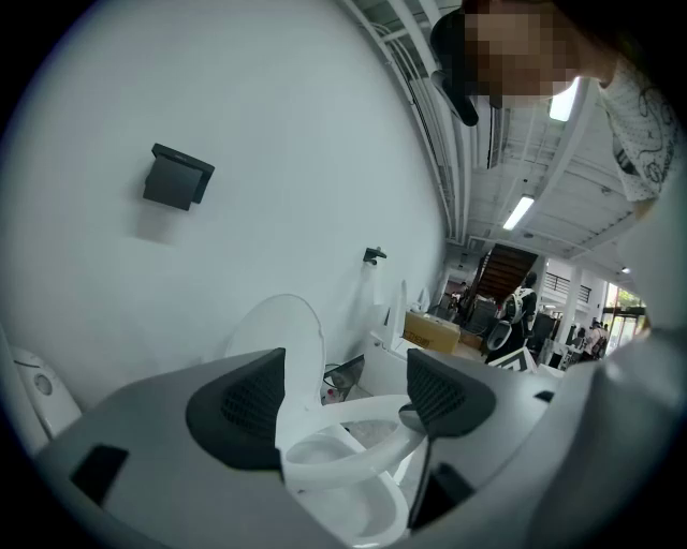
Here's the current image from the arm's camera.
| distance camera to the point at (212,160) | 0.36 m. |
| true distance the point at (435,266) to the point at (310,168) | 3.62 m. |
| distance camera to the point at (307,382) | 0.49 m. |
| the point at (458,265) or the point at (347,270) in front | The point at (347,270). |
| the point at (435,266) distance from viewpoint | 3.45 m. |
| camera range to the point at (310,168) | 0.63 m. |
| camera range to the point at (359,231) | 1.01 m. |
| 3D distance between the point at (212,160) and the point at (359,231) | 0.83 m. |
